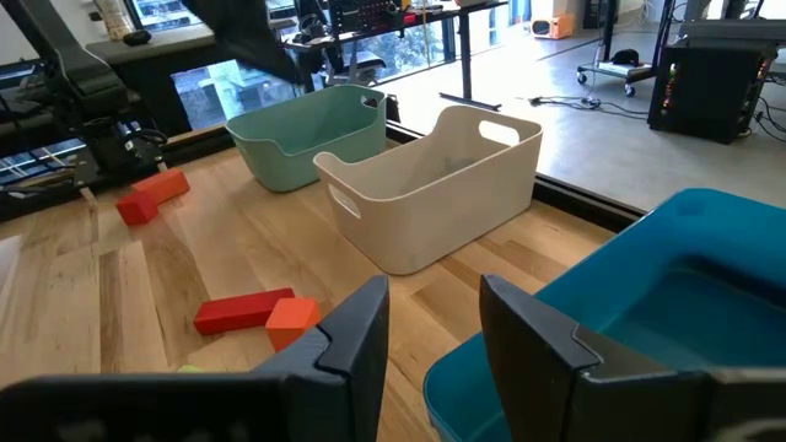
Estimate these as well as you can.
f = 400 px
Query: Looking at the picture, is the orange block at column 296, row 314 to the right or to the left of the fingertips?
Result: Left
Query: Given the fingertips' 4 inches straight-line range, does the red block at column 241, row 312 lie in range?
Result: No
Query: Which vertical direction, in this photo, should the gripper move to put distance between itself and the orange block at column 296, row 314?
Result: Up
